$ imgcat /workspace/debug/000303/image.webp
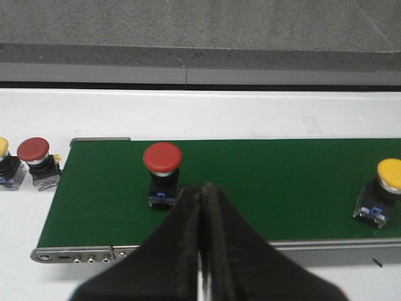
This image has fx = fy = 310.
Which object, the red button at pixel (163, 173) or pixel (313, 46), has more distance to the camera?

pixel (313, 46)

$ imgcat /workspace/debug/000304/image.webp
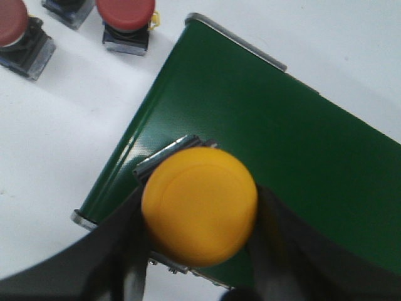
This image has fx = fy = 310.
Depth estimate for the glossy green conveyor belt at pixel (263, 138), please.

220 mm

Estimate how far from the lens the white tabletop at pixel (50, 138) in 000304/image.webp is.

256 mm

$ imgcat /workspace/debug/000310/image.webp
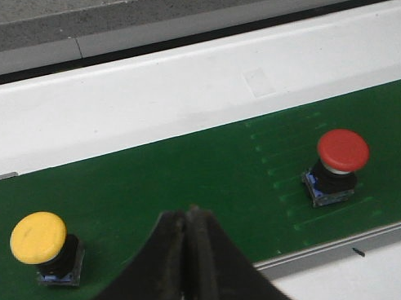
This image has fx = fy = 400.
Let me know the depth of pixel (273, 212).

364 mm

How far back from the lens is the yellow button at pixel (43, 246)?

284 mm

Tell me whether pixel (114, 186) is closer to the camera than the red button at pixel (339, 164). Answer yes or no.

no

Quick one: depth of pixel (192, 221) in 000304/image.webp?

101 mm

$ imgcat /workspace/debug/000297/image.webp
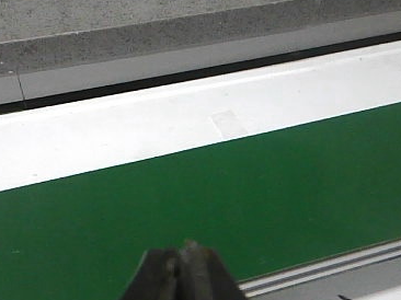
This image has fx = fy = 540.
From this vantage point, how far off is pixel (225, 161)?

483 mm

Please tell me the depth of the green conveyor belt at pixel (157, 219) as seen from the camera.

433 mm

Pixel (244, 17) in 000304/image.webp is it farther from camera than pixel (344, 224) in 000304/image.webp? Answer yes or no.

yes

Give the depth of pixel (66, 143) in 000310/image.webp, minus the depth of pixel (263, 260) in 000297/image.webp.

86 mm

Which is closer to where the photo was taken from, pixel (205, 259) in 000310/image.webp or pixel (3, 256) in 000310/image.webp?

pixel (205, 259) in 000310/image.webp

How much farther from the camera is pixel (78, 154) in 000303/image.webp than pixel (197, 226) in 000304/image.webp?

293 mm

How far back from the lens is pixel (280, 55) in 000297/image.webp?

721 mm

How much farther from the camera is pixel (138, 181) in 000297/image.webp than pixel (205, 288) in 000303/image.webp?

367 mm

